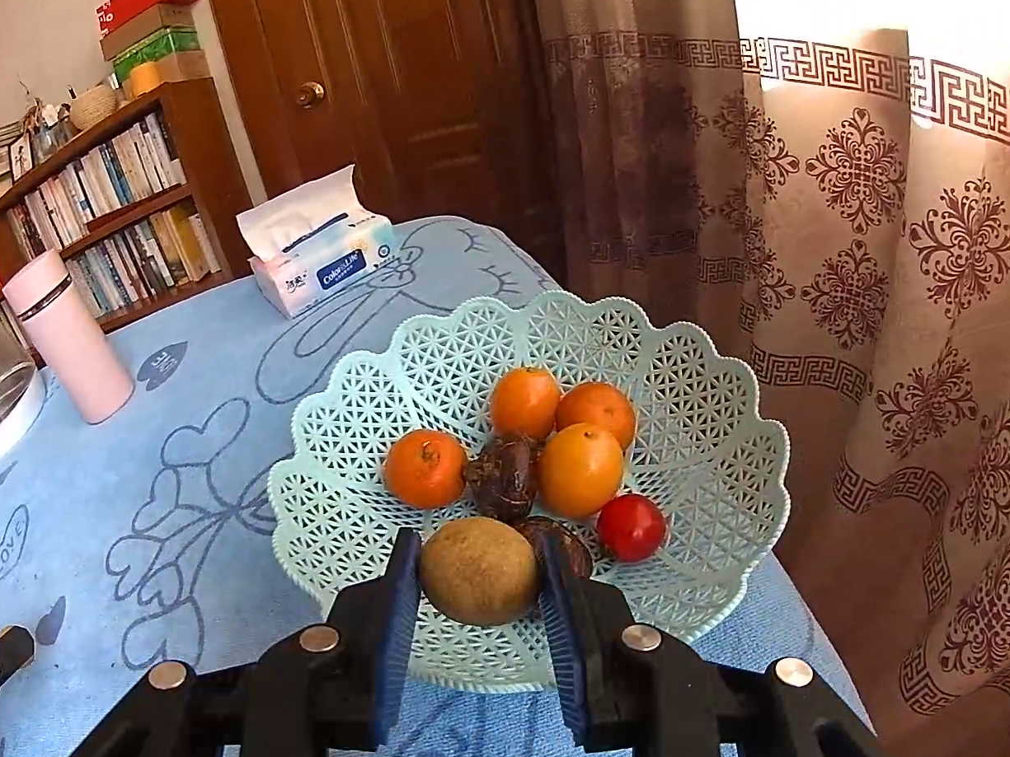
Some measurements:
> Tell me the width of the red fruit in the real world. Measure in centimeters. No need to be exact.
3 cm
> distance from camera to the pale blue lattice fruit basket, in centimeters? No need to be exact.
22 cm
